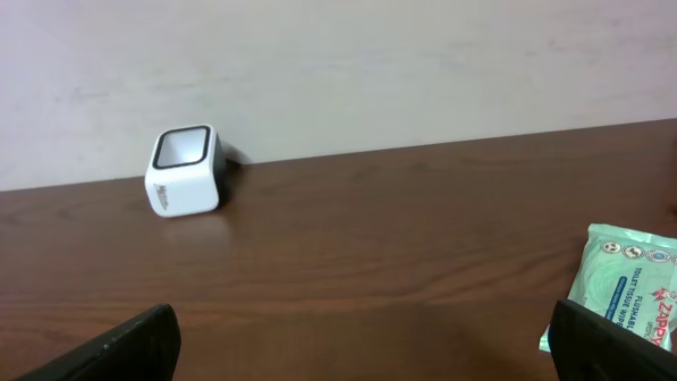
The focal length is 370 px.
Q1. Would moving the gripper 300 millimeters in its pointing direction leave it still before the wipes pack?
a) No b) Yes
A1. a) No

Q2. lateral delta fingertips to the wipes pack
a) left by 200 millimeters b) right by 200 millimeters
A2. b) right by 200 millimeters

